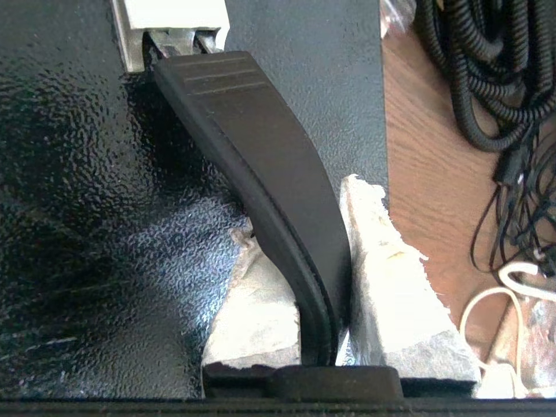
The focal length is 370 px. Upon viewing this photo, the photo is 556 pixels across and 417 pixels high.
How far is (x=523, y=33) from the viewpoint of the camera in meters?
0.44

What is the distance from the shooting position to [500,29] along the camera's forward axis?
0.46m

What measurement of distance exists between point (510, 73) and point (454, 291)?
1.071 ft

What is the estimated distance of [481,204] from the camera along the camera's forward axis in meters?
0.58

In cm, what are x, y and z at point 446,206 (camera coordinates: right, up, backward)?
(25.1, 0.3, -55.2)

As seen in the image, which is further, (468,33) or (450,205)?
(450,205)

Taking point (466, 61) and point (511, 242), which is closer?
point (466, 61)

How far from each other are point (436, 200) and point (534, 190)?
205 millimetres

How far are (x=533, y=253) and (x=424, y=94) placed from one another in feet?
1.25

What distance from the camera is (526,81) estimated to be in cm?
50.4

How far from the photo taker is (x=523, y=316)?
0.65 metres

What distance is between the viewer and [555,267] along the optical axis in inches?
25.49

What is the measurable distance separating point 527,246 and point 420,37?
41.7 centimetres

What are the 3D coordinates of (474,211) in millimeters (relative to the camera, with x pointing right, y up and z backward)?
(306, -4, -577)

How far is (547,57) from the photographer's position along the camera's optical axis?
18.63 inches

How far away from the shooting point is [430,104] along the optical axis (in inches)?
19.25
